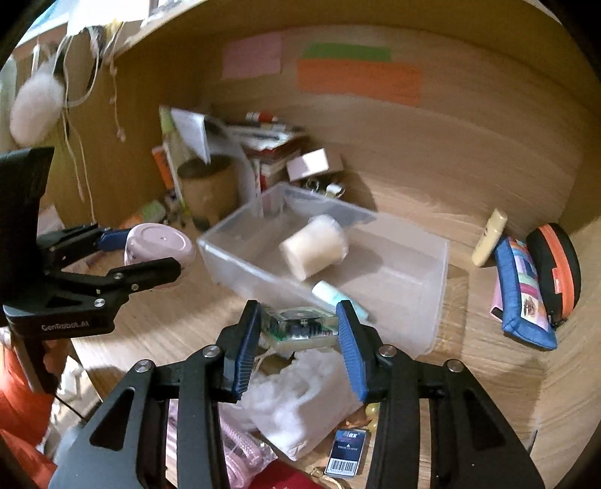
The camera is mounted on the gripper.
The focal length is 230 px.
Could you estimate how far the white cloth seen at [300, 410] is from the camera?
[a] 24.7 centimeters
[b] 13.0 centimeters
[b]
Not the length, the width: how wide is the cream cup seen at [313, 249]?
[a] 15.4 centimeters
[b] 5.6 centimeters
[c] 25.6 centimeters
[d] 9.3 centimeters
[b]
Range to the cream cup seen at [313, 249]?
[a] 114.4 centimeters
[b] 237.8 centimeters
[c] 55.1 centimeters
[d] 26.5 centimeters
[d]
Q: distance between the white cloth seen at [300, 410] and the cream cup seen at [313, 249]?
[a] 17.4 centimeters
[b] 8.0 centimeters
[a]
